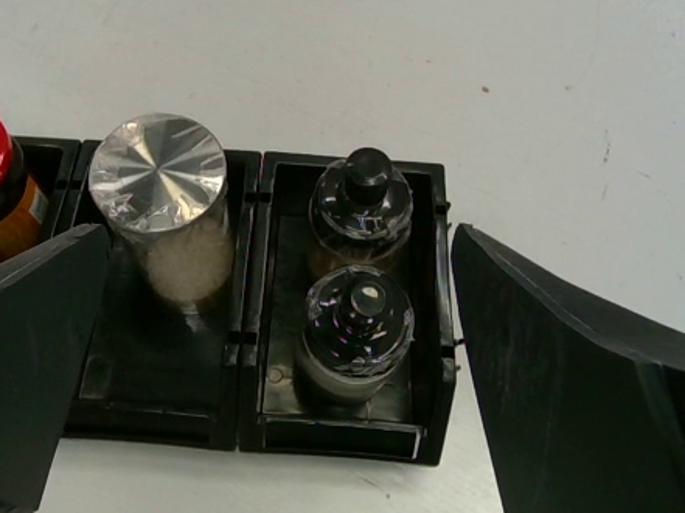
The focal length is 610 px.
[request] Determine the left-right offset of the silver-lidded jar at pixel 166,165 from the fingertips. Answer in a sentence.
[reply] I need to move sideways to line up with the silver-lidded jar at pixel 166,165, and the move is 2.5 inches left.
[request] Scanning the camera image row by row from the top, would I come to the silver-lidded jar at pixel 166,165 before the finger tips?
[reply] Yes.
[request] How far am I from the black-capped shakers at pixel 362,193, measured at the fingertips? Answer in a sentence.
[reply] Measured from the fingertips, the black-capped shakers at pixel 362,193 is 7.3 inches away.
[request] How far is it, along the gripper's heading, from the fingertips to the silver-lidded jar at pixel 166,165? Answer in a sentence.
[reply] Moving straight along its axis, the tool tip reaches the level of the silver-lidded jar at pixel 166,165 after 4.6 inches.
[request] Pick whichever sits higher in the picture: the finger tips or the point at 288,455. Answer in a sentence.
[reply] The finger tips are higher in the picture.
